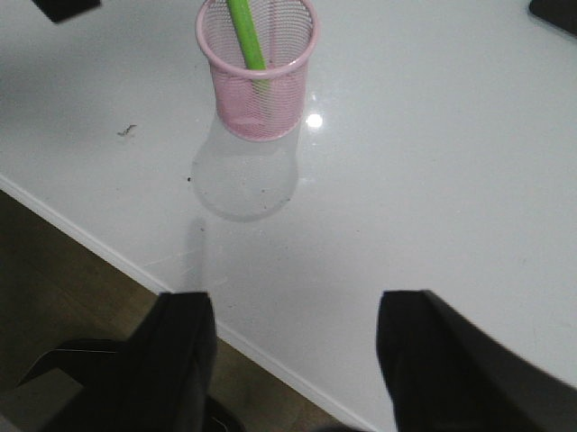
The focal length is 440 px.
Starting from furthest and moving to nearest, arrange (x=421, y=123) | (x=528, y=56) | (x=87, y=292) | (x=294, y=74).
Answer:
1. (x=87, y=292)
2. (x=528, y=56)
3. (x=421, y=123)
4. (x=294, y=74)

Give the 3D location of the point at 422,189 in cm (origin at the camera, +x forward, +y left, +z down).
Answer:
(39.0, -12.0, -1.4)

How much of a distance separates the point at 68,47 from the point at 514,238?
0.44 meters

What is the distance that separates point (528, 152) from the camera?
0.41 metres

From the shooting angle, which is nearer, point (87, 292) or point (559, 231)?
point (559, 231)

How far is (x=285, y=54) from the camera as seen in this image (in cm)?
39.4

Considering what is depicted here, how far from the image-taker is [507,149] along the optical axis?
1.333 feet

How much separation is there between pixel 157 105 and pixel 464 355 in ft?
1.26

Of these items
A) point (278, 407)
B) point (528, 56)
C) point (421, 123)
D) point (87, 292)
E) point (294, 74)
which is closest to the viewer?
point (294, 74)

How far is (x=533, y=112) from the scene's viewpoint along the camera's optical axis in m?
0.42

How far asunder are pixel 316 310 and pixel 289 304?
22 millimetres

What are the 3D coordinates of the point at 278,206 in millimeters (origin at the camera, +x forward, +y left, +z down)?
(380, 6, 1)

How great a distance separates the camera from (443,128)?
1.355ft

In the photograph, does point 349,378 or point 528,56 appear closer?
point 349,378

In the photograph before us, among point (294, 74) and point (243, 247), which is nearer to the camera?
point (294, 74)

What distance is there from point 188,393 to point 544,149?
419mm

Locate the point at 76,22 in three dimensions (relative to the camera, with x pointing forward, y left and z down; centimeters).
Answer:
(44.5, 20.8, -18.3)

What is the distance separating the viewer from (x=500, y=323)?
0.35 m

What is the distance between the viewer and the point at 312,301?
351mm

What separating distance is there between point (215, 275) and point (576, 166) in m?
0.33

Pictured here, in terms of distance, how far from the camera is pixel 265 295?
0.35 metres

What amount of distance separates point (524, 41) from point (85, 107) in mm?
434

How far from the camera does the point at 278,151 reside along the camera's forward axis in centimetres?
39.9
